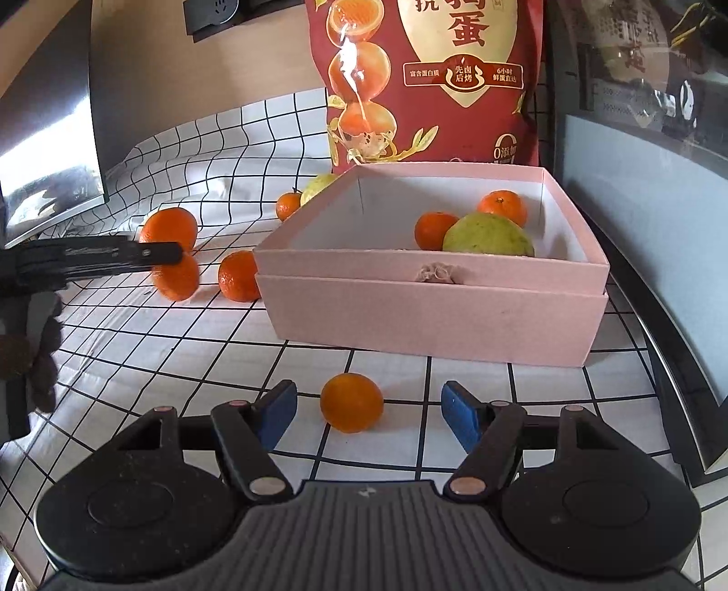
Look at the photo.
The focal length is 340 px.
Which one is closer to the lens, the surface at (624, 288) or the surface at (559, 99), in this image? the surface at (624, 288)
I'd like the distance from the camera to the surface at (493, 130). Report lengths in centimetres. approximately 28.2cm
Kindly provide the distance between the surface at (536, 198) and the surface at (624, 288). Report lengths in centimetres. approximately 14.8cm
